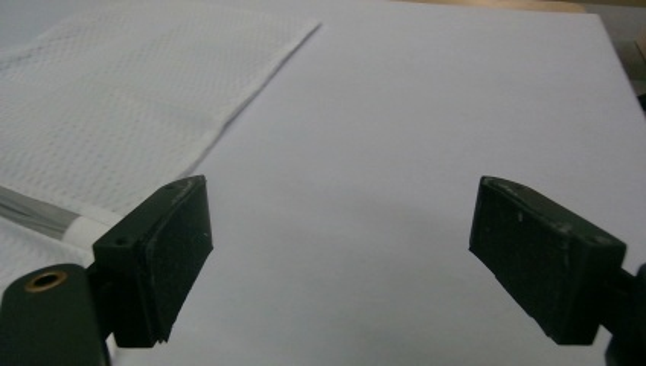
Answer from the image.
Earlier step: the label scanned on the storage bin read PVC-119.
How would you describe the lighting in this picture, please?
Dim and fairly soft.

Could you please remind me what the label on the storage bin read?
PVC-119

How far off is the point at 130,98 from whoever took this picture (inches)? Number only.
11.1

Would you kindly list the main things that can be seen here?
A pair of dark gripper fingers, a white surface, a textured white cloth or paper towel, and a grey and white item at the left edge.

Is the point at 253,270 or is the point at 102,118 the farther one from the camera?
point at 102,118

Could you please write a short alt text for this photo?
Two dark gripper fingers are held open above a plain white surface with a textured white cloth at the left.

